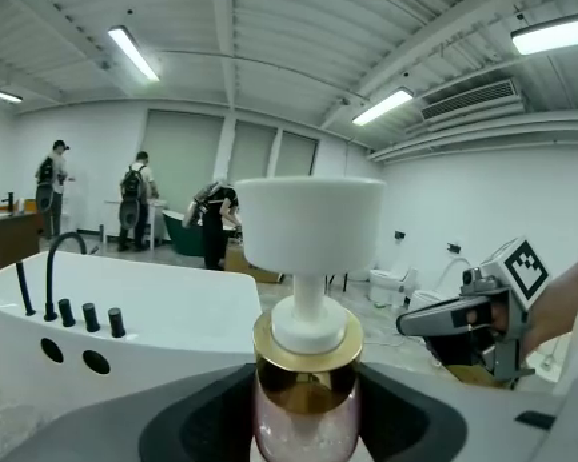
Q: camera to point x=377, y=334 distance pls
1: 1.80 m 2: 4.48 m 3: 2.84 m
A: 1
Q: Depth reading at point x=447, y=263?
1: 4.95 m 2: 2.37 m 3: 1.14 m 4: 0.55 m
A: 2
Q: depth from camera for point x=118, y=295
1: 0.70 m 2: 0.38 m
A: 1
